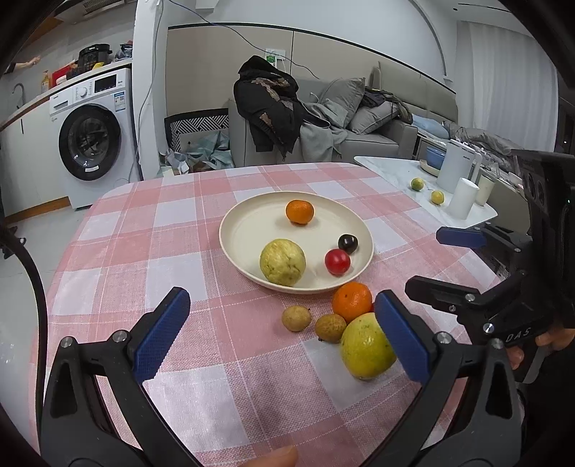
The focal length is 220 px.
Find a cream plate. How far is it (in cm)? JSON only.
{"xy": [256, 221], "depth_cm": 31.7}
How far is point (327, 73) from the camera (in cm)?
163.0
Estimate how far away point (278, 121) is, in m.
0.98
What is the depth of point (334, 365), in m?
0.16
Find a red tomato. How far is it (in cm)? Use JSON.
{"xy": [338, 261], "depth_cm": 23.4}
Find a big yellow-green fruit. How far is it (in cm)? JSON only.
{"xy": [366, 349], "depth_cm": 13.2}
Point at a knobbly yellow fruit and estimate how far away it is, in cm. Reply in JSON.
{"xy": [330, 326], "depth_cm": 17.0}
